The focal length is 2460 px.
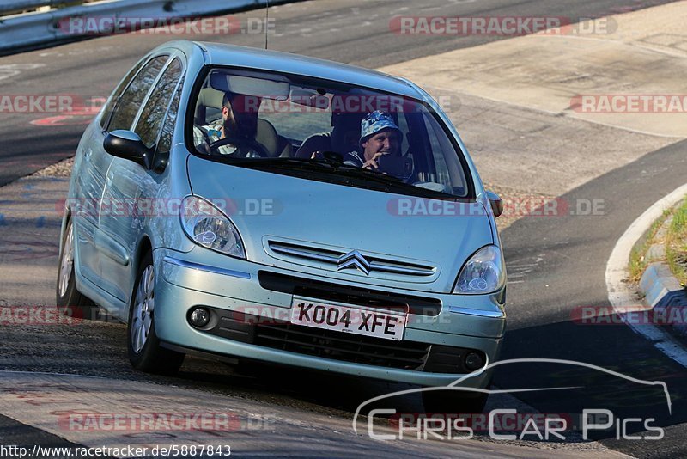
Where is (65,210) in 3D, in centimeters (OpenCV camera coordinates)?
(-181, -13, 1599)

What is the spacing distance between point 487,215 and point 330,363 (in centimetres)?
193

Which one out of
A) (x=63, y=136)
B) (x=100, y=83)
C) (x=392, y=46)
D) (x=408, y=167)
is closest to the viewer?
(x=408, y=167)

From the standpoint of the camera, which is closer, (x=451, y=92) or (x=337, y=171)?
(x=337, y=171)

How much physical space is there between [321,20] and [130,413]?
35.0m

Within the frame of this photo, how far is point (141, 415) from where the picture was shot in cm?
997

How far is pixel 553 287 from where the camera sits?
20000 millimetres

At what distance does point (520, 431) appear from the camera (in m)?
13.1

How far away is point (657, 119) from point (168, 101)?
21053mm

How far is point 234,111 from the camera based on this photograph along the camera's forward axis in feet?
45.2

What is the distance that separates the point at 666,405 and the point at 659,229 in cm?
833

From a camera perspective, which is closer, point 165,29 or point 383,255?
point 383,255

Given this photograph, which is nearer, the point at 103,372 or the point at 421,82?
the point at 103,372

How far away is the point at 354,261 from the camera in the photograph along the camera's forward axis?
38.3ft

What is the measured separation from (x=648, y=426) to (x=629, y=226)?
35.0ft

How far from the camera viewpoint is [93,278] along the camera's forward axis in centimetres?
1432

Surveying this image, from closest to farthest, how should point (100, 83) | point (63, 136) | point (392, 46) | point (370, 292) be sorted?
point (370, 292) < point (63, 136) < point (100, 83) < point (392, 46)

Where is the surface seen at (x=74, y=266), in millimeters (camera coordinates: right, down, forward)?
(-1645, 223, 15031)

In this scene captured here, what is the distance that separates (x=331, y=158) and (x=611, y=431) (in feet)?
6.98

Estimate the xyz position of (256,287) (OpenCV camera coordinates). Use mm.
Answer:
(-406, 270, 11461)

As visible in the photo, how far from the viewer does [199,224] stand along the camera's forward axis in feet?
39.0

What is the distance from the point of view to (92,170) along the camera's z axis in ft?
49.1

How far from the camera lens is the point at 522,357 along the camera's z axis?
16.3 meters
